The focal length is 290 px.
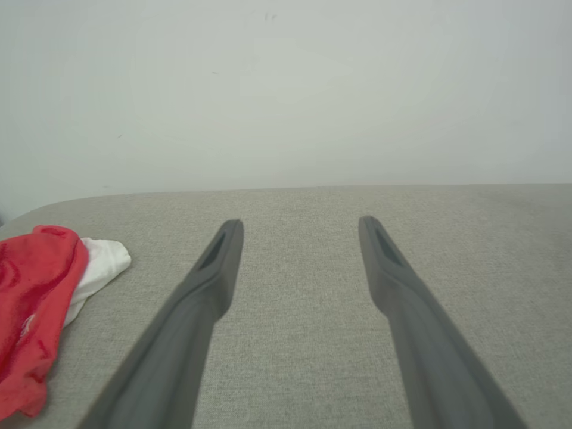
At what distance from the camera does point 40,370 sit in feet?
0.683

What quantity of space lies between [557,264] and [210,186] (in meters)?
0.615

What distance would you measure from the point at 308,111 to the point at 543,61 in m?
0.500

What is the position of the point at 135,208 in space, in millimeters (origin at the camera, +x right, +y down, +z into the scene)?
(-212, -8, 430)

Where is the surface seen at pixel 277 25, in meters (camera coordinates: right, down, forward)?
(-0.015, -0.338, 0.509)

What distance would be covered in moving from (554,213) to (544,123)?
37.4 cm

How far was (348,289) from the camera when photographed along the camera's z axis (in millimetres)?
265

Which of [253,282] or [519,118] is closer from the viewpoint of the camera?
[253,282]

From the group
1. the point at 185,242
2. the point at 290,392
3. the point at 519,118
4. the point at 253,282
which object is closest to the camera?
the point at 290,392

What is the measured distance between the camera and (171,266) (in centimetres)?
30.7

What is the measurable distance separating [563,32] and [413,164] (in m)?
0.393

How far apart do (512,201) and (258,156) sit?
0.472 meters

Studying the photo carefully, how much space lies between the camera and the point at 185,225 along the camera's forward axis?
1.240ft

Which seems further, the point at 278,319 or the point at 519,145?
the point at 519,145

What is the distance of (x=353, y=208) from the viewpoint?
39.8 cm

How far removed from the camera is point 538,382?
0.610 ft

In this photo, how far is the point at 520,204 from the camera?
0.389 m

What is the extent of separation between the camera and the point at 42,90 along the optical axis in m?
0.572

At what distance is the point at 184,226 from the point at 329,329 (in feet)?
0.750

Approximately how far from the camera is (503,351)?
0.205 m

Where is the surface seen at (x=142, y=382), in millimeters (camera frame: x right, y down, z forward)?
(-27, 32, 58)

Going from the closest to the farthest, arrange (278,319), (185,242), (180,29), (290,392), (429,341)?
(429,341), (290,392), (278,319), (185,242), (180,29)

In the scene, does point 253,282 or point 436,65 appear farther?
point 436,65
